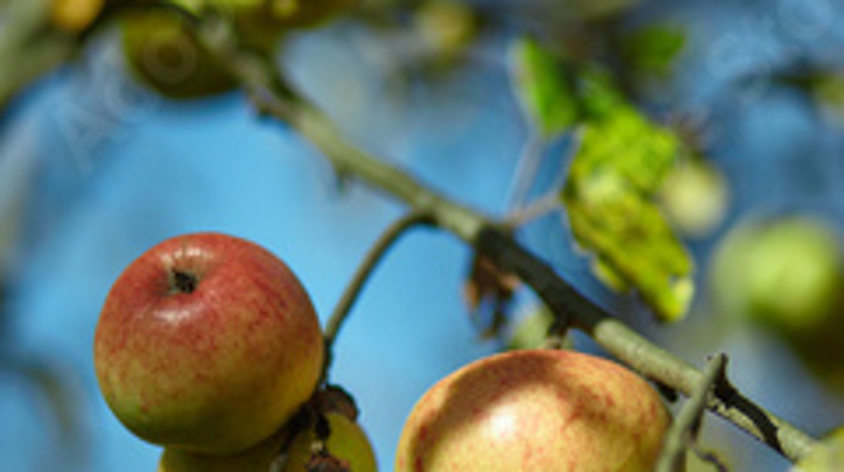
Query: Quick check: how far is the fruit hanging from branch @ x=208, y=344 from the thin twig @ x=684, y=435?
[A] 77 mm
[B] 127 mm
[C] 207 mm
[D] 340 mm
Result: B
Query: Camera distance of the thin twig @ x=684, y=435?
[A] 221 mm
[B] 506 mm
[C] 335 mm
[D] 146 mm
Result: B
Query: How far away from the viewer does the fruit hanging from branch @ x=208, y=344 sit?
[A] 300 mm
[B] 2131 mm
[C] 1108 mm
[D] 576 mm
Result: D
Query: Please report the distance between the lens and the surface at x=520, y=375.
[A] 593 mm
[B] 311 mm
Result: A
